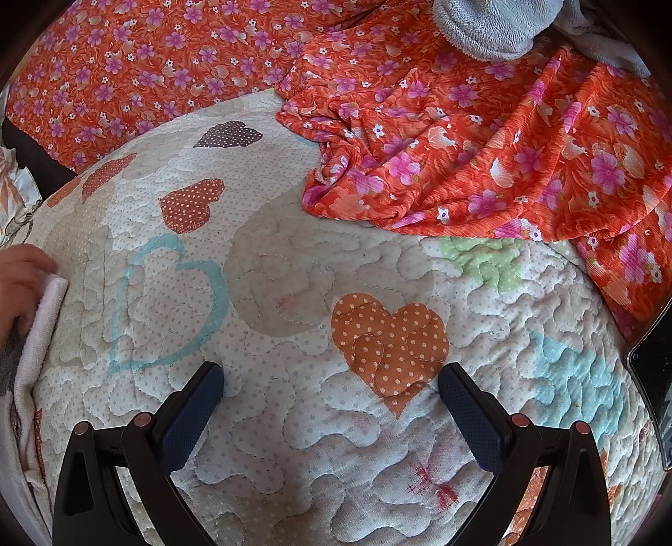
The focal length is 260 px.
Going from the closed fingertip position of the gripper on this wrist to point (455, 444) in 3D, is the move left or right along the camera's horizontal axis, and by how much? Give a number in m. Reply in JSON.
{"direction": "right", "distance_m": 0.049}

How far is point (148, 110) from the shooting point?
254 millimetres

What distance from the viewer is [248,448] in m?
0.085

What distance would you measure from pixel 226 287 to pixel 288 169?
11.5 cm

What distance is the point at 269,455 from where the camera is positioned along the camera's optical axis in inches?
3.32

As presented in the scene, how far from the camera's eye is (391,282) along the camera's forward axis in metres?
0.132

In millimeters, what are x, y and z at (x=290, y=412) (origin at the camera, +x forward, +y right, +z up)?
(95, -17, -50)

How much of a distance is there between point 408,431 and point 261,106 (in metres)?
0.414

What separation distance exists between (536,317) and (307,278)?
5.26 inches

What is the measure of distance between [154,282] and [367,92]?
0.867 ft

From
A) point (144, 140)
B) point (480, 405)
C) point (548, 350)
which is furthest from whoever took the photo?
point (144, 140)

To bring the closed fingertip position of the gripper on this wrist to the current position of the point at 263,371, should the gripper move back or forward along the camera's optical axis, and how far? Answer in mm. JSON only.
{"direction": "back", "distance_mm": 25}

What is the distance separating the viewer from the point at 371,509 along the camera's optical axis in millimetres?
70

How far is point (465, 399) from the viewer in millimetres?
79

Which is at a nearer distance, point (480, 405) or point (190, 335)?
point (480, 405)

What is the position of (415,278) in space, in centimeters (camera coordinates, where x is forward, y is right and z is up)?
(13.3, 4.5, 0.5)

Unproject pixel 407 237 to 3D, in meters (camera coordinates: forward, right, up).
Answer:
(0.149, 0.046, 0.031)

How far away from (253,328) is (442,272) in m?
0.104

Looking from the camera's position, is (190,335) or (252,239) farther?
(252,239)

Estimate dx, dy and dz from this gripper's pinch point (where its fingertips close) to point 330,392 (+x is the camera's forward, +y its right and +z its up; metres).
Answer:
(-0.030, -0.002, -0.006)

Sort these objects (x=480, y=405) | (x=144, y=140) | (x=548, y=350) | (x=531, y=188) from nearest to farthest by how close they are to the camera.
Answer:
(x=480, y=405) < (x=548, y=350) < (x=531, y=188) < (x=144, y=140)

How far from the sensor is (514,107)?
0.129 metres

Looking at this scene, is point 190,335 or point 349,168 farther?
point 349,168

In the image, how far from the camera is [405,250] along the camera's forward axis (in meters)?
0.144

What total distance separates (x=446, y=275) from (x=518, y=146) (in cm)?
12.3

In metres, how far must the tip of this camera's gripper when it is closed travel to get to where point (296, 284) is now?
0.043

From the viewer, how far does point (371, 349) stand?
11.0cm
